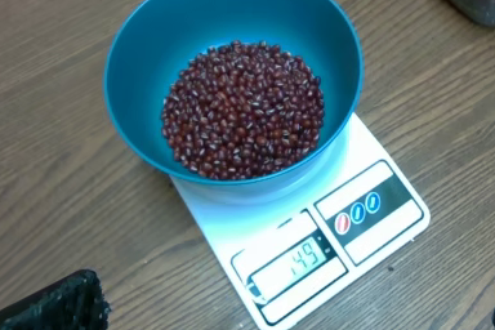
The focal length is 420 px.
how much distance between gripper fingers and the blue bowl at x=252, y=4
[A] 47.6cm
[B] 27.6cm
B
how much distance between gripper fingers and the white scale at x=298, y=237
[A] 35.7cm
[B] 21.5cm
B
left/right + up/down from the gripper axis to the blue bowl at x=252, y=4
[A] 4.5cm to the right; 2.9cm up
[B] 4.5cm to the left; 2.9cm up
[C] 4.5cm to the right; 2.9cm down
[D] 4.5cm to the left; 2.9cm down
B
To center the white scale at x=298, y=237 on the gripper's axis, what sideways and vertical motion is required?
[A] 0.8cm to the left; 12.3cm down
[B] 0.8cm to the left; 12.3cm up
A
